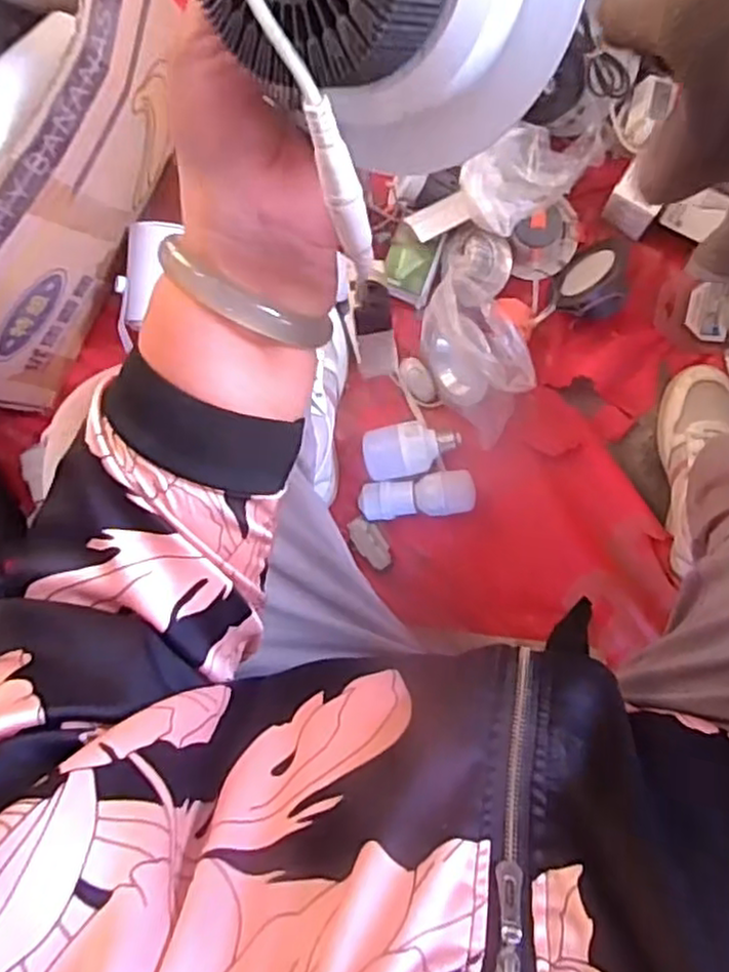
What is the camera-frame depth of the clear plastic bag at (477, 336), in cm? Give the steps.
Opposite edges: (451, 237), (492, 444)
Real span across the line of sight ≈ 21.9 cm
Apparent span = √((492 − 451)² + (444 − 237)²) = 211 px
Focal length ≈ 710 px
Depth = focal length × real span ÷ apparent span = 710 × 21.9 ÷ 211 = 73.7 cm
